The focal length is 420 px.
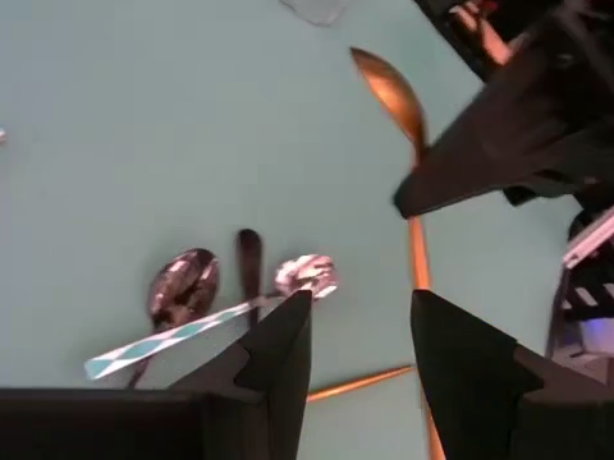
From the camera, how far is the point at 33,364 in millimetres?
231

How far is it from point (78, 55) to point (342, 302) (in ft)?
0.892

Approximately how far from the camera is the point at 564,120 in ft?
0.460

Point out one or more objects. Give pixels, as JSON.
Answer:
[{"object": "copper spoon", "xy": [384, 79]}]

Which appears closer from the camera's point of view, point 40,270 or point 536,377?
point 536,377

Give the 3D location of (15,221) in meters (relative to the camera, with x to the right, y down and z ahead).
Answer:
(-0.171, -0.005, 0.247)

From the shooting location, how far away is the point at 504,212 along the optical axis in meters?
0.535

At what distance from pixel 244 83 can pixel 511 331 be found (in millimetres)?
393

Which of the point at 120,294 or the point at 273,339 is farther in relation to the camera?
the point at 120,294

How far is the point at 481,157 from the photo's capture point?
0.489 feet

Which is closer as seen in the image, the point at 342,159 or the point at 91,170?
the point at 91,170

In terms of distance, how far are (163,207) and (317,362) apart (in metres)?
0.165

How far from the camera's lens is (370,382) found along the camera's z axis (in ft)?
1.121

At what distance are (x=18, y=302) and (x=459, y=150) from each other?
245 mm

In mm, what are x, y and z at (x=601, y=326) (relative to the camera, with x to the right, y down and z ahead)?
(633, 207, 854)

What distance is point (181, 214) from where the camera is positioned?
0.301m

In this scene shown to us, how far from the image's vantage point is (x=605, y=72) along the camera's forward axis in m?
0.128

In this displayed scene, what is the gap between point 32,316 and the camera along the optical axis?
238 millimetres
